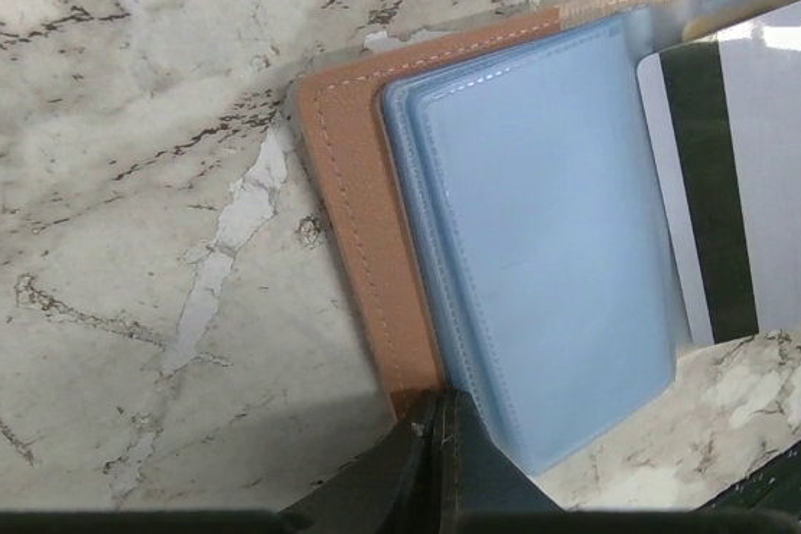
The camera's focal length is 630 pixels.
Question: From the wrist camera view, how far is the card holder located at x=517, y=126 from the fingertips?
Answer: About 6.5 cm.

